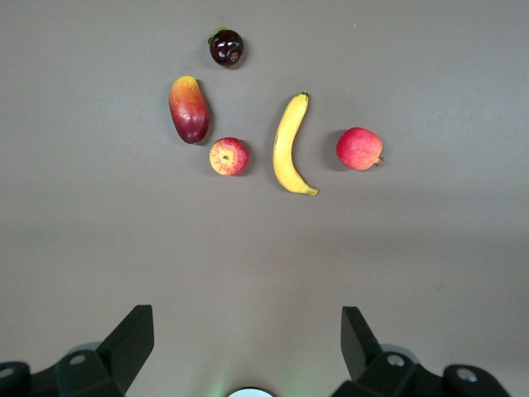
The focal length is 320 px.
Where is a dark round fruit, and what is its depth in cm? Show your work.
Position in the image: (226, 45)
Opposite edges: (226, 29), (226, 65)
Size in the image = 65 - 29 = 36 px
Physical size ≈ 6.0 cm
Depth = focal length × physical size / size in the image = 320 × 6.0 / 36 = 53.3 cm
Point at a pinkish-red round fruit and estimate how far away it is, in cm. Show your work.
Position in the image: (359, 148)
Opposite edges: (336, 148), (381, 148)
Size in the image = 381 - 336 = 45 px
Physical size ≈ 7.6 cm
Depth = focal length × physical size / size in the image = 320 × 7.6 / 45 = 54.0 cm
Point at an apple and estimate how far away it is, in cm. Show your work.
Position in the image: (228, 153)
Opposite edges: (209, 156), (249, 156)
Size in the image = 249 - 209 = 40 px
Physical size ≈ 7.1 cm
Depth = focal length × physical size / size in the image = 320 × 7.1 / 40 = 56.8 cm
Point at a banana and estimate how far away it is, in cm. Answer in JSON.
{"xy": [287, 175], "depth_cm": 59.9}
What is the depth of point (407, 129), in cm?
60.6
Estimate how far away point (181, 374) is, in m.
0.726
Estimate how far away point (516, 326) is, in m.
0.660
